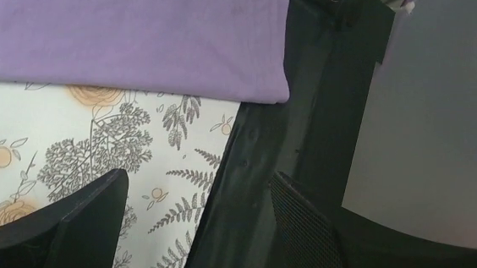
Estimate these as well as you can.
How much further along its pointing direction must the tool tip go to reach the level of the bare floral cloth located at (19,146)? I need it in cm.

4.5 centimeters

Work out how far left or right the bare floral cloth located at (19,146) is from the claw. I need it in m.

left: 0.112 meters

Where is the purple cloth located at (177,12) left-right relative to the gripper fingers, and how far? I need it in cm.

left: 1.7 centimeters

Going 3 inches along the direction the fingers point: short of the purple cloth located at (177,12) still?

yes

